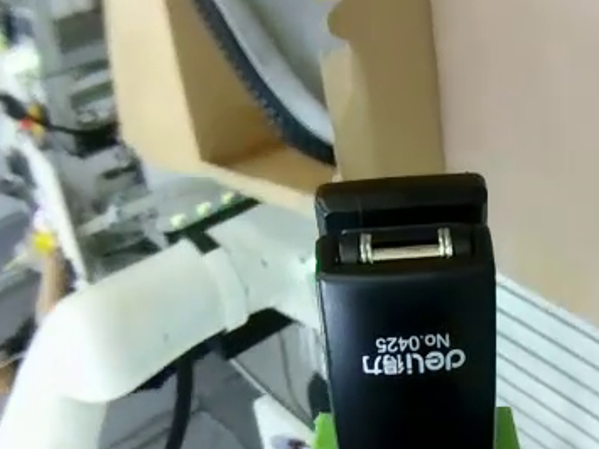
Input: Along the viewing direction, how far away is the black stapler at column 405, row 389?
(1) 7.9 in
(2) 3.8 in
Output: 2
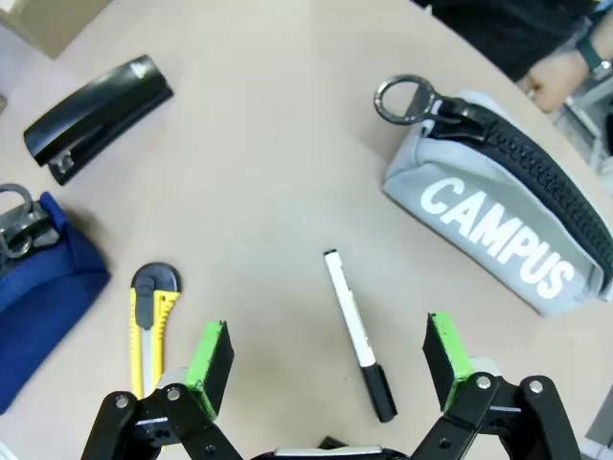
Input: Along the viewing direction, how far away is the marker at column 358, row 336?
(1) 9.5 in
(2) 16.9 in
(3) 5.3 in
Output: 1
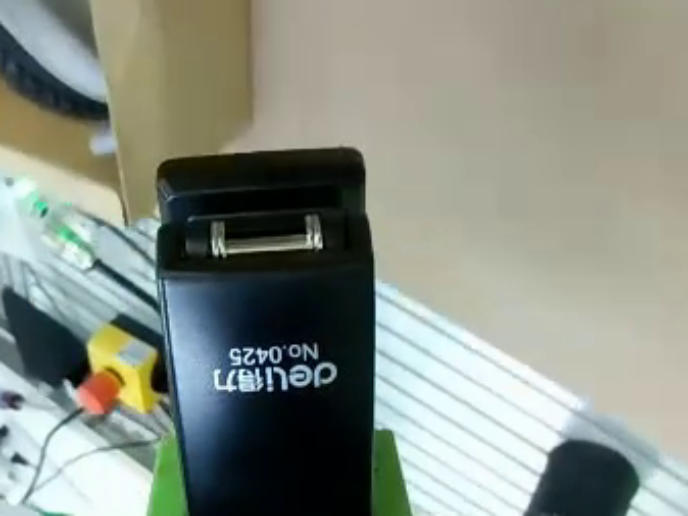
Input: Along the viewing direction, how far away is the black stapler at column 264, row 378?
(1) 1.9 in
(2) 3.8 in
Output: 2
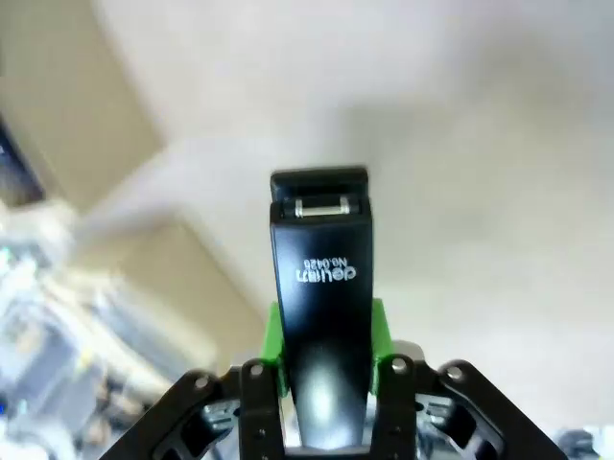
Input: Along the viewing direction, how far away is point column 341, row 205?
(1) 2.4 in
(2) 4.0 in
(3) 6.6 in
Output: 2
